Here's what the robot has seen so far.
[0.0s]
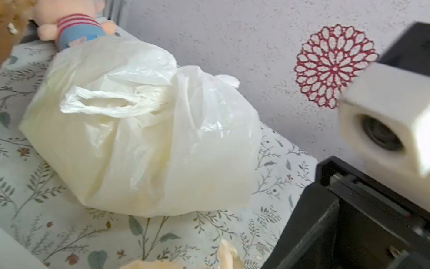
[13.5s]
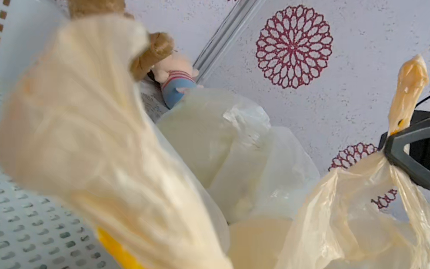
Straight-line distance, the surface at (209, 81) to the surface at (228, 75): 65 mm.
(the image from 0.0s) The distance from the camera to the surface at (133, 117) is 322 mm.
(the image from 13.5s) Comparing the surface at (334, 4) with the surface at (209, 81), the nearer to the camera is the surface at (334, 4).
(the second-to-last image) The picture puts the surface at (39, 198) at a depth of 344 mm.
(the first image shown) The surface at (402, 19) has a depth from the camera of 535 mm.
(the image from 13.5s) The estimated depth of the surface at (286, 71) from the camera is 813 mm.
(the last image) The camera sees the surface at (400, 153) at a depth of 228 mm.
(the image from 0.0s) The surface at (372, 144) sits 108 mm from the camera.
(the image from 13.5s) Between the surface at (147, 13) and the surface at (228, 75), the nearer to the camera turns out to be the surface at (147, 13).
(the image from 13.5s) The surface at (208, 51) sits 871 mm from the camera.
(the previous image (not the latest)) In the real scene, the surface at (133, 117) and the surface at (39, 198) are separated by 142 mm, point to point.
